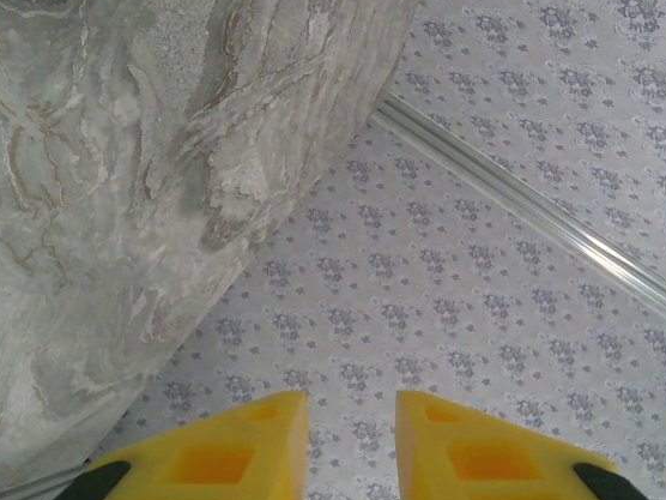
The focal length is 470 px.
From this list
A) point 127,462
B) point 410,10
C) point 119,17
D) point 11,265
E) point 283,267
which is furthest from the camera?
point 283,267

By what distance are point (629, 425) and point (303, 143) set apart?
25.77 inches

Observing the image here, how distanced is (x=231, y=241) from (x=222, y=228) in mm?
60

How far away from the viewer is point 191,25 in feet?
0.86

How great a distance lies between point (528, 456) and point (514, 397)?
2.400 ft

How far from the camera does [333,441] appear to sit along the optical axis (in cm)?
67.4

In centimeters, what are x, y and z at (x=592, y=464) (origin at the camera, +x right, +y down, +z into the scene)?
(3.5, 2.9, 6.3)

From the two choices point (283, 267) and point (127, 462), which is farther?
point (283, 267)

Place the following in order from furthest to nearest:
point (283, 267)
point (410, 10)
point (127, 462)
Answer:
1. point (283, 267)
2. point (410, 10)
3. point (127, 462)

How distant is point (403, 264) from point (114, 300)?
0.48 m

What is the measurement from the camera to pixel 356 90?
0.64 metres

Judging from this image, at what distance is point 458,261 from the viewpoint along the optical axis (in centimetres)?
78.8

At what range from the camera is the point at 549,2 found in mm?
519

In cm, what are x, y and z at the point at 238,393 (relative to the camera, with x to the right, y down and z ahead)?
(-13.4, 20.5, 67.7)

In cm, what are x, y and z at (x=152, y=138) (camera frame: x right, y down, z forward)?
(-11.6, -7.2, 29.9)

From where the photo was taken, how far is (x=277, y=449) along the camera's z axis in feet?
0.22

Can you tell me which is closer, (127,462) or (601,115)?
(127,462)

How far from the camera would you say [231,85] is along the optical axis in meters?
0.34

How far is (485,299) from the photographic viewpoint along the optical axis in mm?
771

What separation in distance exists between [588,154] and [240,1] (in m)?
0.56

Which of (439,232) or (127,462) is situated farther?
(439,232)

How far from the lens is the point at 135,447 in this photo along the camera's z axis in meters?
0.07

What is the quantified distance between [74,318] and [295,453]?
34.3cm
